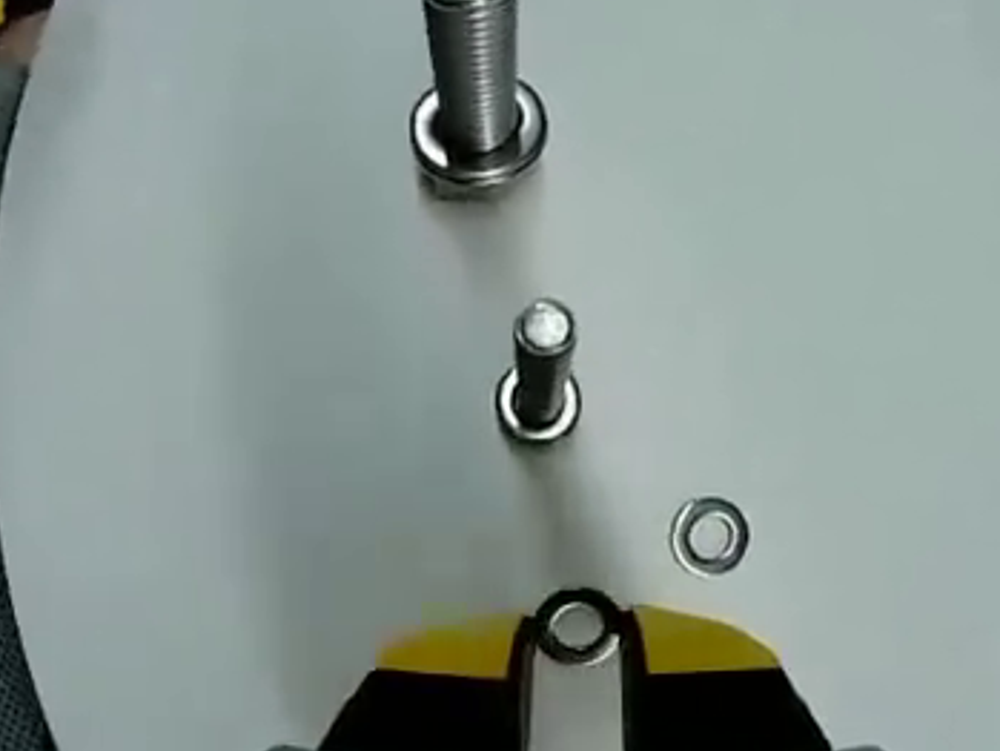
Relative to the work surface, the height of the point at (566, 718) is 0 cm.
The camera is 15 cm above the work surface.
